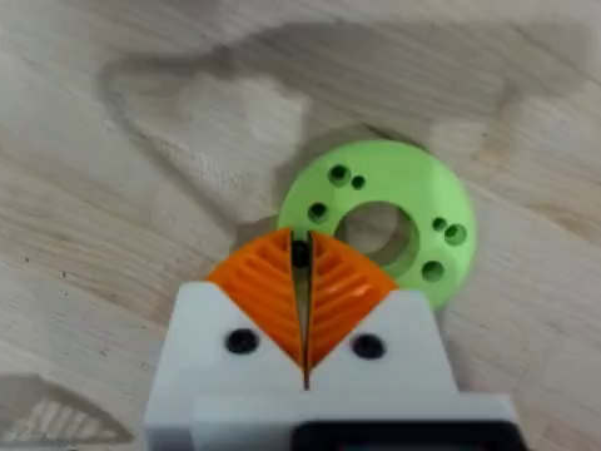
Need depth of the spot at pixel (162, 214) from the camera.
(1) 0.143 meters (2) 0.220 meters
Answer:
(2)
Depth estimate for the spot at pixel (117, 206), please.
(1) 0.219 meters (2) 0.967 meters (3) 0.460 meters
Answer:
(1)
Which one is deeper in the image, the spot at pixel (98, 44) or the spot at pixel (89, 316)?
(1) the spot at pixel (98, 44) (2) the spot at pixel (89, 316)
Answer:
(2)
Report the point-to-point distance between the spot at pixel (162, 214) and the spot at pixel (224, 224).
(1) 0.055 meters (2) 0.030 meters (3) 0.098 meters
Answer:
(2)
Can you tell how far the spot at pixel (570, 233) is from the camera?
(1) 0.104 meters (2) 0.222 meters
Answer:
(2)
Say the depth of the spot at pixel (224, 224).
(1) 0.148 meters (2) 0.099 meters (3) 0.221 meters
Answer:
(3)
